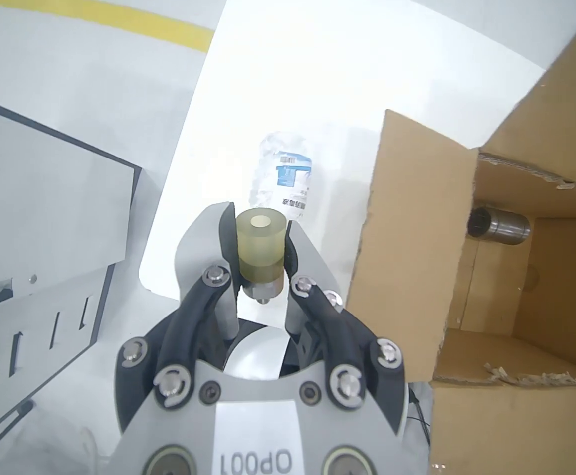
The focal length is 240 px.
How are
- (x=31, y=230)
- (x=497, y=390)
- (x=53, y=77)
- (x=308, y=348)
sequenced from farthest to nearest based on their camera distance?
(x=53, y=77), (x=31, y=230), (x=497, y=390), (x=308, y=348)

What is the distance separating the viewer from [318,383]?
66mm

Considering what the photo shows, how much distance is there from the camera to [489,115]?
0.415 m

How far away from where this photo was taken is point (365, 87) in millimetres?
379

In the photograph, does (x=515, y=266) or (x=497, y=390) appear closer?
(x=497, y=390)

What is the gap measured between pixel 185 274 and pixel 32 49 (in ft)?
4.804

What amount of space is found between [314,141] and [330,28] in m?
0.188

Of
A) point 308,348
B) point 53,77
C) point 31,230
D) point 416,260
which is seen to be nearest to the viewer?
point 308,348

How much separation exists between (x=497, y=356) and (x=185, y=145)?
20.98 inches

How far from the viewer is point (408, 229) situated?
0.675 ft

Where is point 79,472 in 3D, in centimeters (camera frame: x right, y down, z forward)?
(-95.6, 110.0, 93.9)

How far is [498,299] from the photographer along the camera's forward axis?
43.3 centimetres

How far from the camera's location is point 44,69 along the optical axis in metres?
0.785

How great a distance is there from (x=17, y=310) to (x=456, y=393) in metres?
0.826

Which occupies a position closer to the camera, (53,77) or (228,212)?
(228,212)

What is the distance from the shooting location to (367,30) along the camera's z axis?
14.68 inches

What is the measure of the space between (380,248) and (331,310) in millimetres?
126

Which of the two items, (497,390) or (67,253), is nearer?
(497,390)

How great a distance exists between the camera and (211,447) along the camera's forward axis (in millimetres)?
50

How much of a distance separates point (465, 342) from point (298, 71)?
0.486 m

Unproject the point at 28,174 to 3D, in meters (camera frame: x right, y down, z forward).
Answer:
(-0.519, -0.124, 0.400)

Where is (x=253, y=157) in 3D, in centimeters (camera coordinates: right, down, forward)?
(-5.3, -12.3, 35.9)

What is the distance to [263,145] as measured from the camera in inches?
12.75
